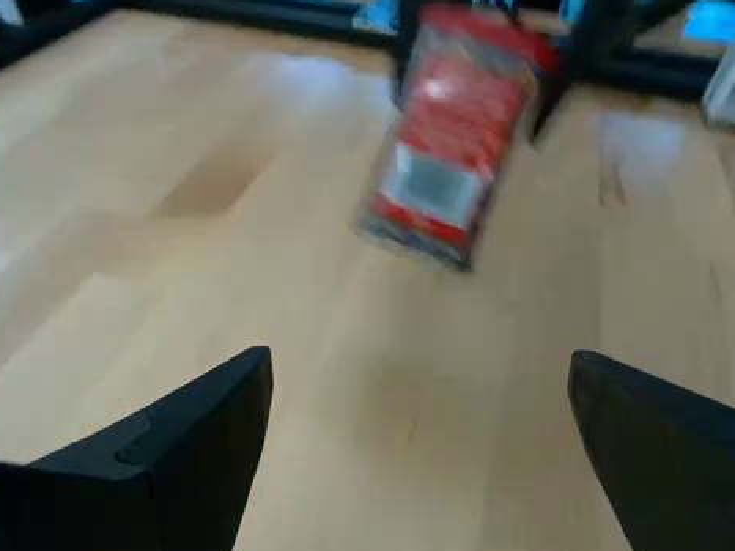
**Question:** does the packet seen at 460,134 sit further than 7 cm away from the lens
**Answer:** yes

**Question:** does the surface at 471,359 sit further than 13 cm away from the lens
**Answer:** yes

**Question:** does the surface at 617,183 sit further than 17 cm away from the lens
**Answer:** yes

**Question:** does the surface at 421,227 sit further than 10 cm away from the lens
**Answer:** yes

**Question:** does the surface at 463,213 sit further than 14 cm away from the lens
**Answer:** yes

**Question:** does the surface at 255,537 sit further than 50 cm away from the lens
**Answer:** no

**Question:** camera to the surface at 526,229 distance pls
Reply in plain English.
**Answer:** Somewhere near 33.4 cm.

